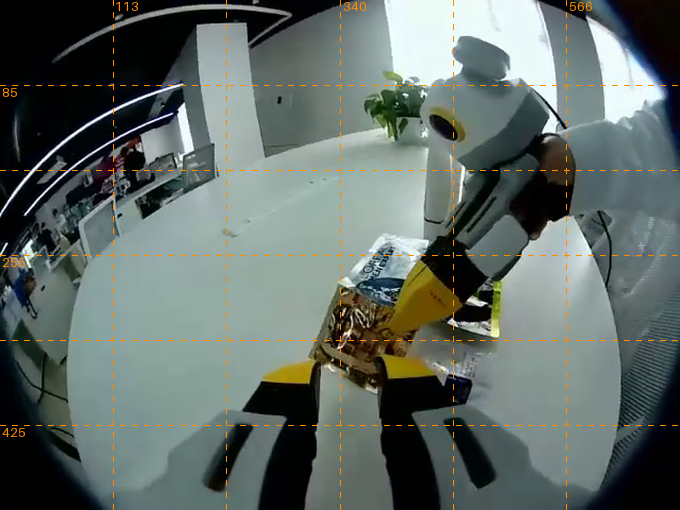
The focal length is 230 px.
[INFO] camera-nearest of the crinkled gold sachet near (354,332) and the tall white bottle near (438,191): the crinkled gold sachet
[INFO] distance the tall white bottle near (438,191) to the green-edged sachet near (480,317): 139 mm
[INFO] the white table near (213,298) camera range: 227 mm
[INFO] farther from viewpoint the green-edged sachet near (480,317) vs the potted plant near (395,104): the potted plant
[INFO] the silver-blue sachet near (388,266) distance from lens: 239 mm
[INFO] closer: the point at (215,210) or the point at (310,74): the point at (215,210)
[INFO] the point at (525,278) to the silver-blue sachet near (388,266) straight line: 167 mm
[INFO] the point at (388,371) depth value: 84 mm
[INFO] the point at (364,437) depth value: 109 mm
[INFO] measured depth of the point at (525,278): 196 mm
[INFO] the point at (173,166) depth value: 2480 mm
